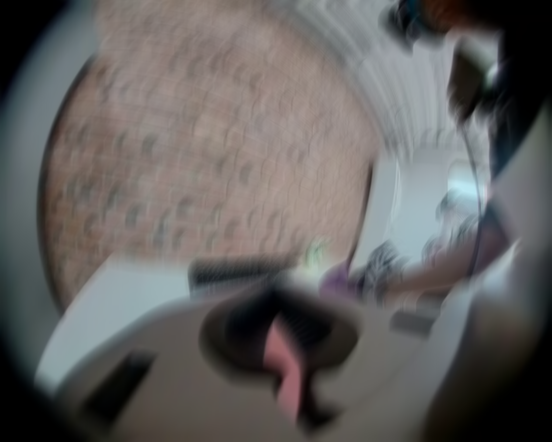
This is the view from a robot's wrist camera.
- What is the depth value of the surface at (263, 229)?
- 60.6 cm.
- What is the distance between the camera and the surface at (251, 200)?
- 54.1 cm.
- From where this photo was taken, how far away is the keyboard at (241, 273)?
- 46.7 cm.
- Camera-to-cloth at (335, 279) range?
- 38.3 cm.
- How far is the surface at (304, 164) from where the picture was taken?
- 67.0 cm.
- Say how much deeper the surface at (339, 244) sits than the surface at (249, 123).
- 64.9 cm.
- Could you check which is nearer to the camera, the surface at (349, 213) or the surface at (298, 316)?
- The surface at (298, 316).
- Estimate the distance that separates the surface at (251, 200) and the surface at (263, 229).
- 14.8 cm.
